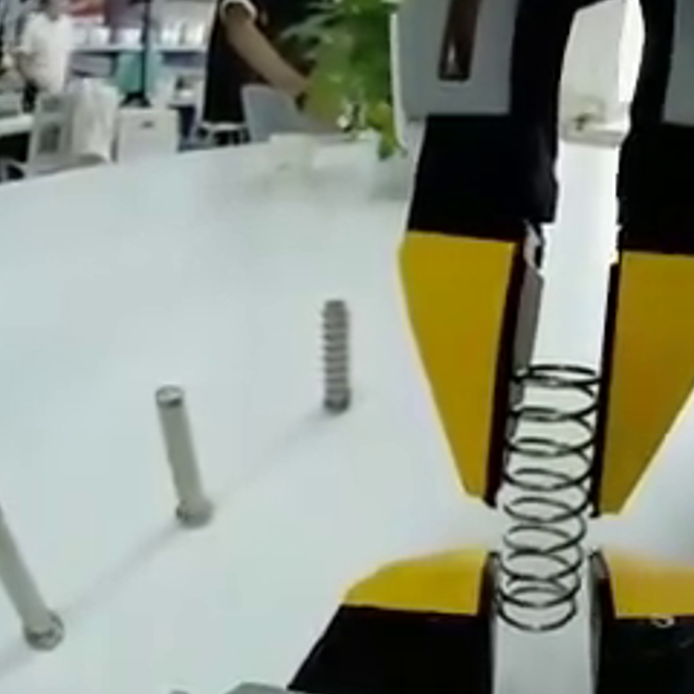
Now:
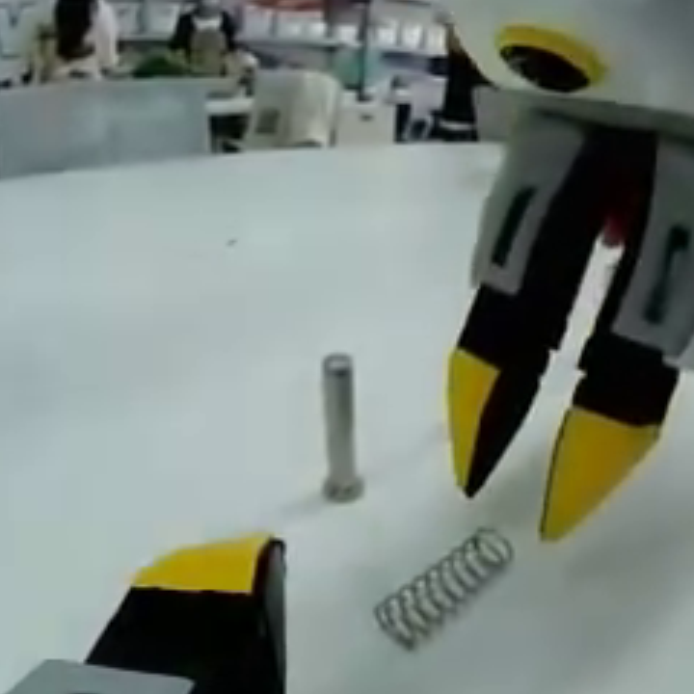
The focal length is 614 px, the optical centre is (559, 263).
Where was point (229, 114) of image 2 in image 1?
[13, 134]
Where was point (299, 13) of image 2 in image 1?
[82, 18]
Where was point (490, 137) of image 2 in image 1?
[261, 133]
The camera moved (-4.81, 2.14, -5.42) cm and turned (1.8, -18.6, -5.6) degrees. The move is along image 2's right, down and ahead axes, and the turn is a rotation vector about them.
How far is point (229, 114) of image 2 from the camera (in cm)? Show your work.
Same point in image 1: (13, 134)
Lens distortion: too large to triangulate
Depth by eye ≈ 290.4 cm
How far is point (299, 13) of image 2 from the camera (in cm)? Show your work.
Same point in image 1: (82, 18)
Lens distortion: too large to triangulate
Depth by eye ≈ 417.9 cm
